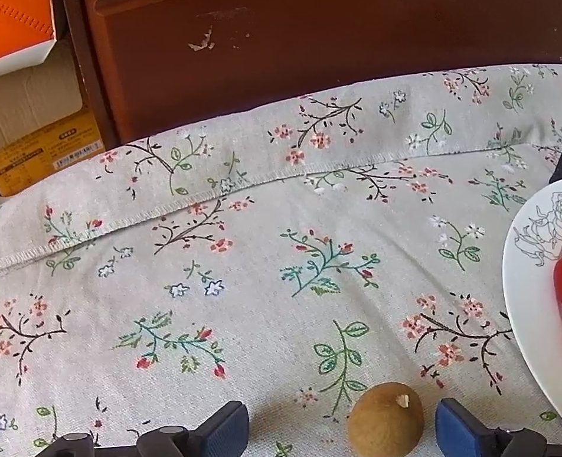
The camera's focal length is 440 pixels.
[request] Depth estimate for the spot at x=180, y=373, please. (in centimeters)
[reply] 17.8 cm.
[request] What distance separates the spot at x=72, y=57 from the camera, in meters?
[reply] 0.320 m.
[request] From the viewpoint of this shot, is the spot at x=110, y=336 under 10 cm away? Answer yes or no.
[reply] No.
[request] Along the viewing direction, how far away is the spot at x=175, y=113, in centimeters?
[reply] 27.1 cm.
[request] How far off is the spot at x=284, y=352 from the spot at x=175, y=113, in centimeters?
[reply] 17.0 cm.
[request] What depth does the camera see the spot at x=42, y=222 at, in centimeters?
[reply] 23.9 cm.
